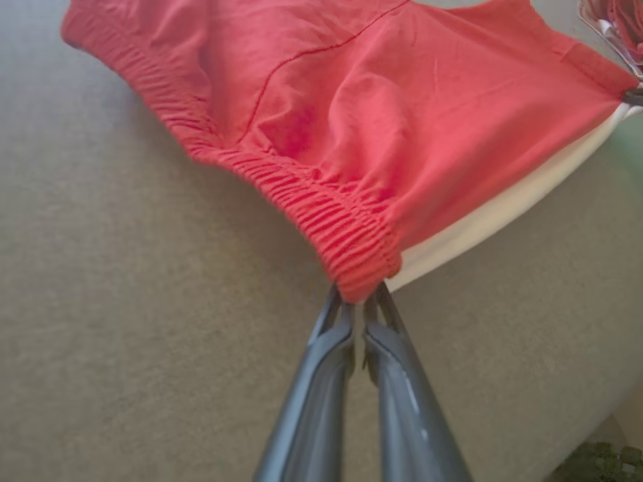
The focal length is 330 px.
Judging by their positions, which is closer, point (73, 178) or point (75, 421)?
point (75, 421)

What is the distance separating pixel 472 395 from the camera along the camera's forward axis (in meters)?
0.150

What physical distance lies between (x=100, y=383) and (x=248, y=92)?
14.5cm

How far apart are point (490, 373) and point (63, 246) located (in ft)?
0.662

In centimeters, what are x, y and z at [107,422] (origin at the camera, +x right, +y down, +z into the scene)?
(-7.5, 6.4, 11.8)

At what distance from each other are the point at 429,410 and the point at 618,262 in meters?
0.237

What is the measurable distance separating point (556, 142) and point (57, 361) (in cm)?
26.8

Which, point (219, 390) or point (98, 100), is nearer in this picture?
point (219, 390)

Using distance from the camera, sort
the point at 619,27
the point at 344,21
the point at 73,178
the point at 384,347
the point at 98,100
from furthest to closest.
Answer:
the point at 619,27
the point at 344,21
the point at 98,100
the point at 73,178
the point at 384,347

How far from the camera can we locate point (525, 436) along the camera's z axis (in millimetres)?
154

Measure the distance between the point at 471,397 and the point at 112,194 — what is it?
0.627 feet

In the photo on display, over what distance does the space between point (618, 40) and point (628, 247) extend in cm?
28.6

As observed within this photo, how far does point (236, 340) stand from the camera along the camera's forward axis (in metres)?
0.136

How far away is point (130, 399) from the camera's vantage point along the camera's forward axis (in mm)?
122

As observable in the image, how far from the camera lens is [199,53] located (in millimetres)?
169

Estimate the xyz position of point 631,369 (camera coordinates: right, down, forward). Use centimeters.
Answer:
(20.6, 8.5, 18.7)

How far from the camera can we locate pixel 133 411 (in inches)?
4.75

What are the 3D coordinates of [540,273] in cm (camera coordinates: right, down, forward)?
(13.2, 1.9, 18.2)

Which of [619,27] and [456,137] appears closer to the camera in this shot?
[456,137]

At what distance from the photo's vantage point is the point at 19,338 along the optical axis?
0.407 feet

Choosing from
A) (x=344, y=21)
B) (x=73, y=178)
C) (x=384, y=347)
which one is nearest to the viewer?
(x=384, y=347)

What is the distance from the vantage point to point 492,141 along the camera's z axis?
0.173 metres

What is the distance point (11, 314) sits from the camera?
0.127 metres
